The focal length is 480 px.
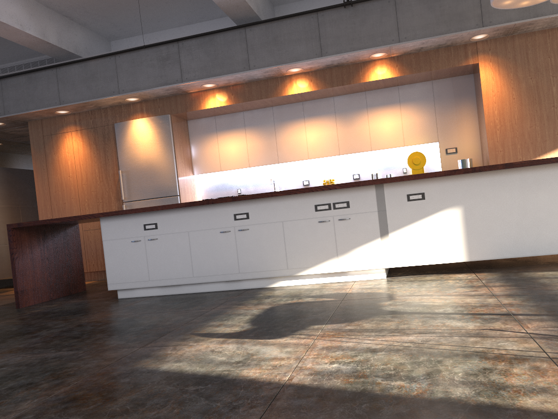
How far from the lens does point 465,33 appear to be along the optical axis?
597 cm

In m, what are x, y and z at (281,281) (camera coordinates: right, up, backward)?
(-0.18, -0.63, -4.93)

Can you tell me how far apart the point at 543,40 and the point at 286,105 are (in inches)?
142

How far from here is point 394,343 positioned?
2.47 meters

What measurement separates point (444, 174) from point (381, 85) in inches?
121

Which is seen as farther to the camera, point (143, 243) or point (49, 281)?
point (49, 281)

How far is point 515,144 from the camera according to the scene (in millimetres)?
6289

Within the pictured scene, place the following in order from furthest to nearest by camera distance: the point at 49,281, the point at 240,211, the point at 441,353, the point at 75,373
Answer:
1. the point at 49,281
2. the point at 240,211
3. the point at 75,373
4. the point at 441,353

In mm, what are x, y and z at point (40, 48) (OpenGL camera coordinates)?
(-3703, 2447, -6881)

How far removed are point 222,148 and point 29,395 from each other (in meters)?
5.85

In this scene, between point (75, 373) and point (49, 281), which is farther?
point (49, 281)

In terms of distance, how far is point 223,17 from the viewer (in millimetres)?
7698

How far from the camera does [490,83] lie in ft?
20.8

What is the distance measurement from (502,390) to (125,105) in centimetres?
717

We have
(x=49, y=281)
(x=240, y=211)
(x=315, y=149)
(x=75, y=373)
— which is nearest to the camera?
(x=75, y=373)

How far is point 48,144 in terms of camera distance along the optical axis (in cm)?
787

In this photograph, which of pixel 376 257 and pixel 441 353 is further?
pixel 376 257

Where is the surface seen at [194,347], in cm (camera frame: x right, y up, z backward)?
(-62, -75, -285)

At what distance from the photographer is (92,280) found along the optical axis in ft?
25.7

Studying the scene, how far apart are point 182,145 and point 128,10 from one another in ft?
6.84

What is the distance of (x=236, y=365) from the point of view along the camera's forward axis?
2.39m

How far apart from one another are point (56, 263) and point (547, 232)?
18.3 ft

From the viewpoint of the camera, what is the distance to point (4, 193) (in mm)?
8703
